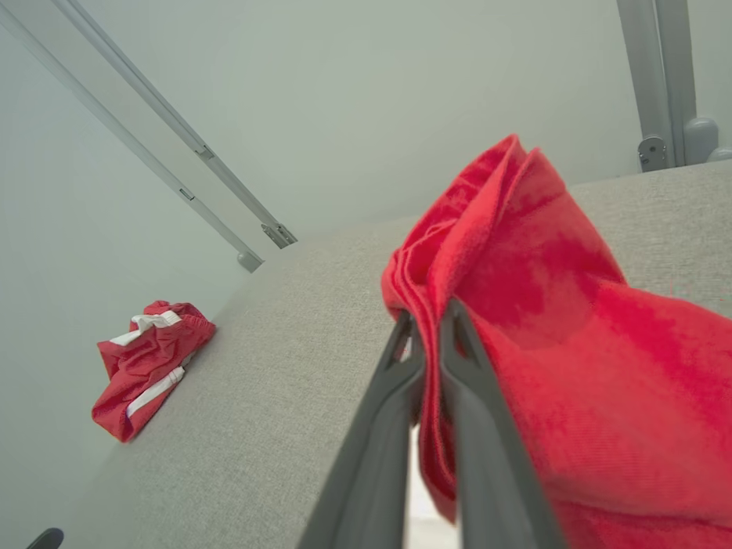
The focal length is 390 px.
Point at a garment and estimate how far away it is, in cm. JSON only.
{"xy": [146, 355], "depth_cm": 46.7}
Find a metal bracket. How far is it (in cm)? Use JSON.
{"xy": [650, 147], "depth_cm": 55.9}
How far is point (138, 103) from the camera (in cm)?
89.8
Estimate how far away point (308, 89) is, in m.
0.747
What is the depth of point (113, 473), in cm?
42.4
